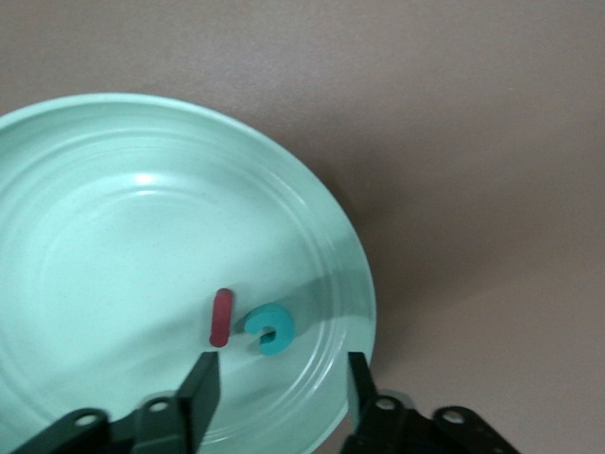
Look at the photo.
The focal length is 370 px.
According to the camera on the gripper, do we move up or down to point at the green plate at (x=114, y=189)? up
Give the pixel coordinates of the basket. Not in the image.
